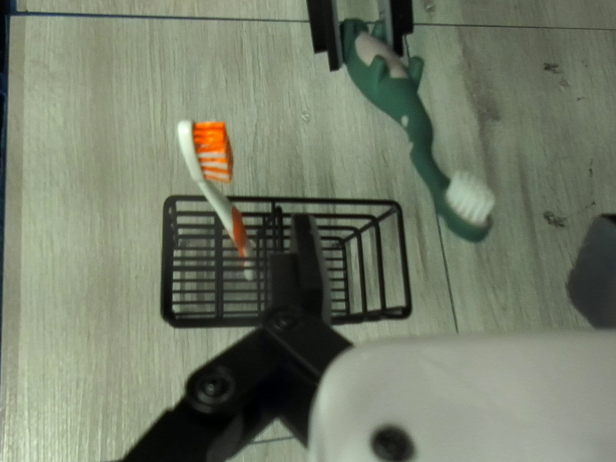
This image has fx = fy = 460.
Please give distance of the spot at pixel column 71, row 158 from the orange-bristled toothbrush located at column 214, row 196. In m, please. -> ~0.165 m
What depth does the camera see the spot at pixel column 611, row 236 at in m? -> ~0.146 m
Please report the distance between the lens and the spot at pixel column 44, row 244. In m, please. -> ~0.288 m
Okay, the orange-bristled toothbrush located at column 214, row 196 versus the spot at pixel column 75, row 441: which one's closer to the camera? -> the orange-bristled toothbrush located at column 214, row 196
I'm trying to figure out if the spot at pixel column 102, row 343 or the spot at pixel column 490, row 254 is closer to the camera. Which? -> the spot at pixel column 102, row 343
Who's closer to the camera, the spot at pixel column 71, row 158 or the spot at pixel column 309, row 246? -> the spot at pixel column 309, row 246
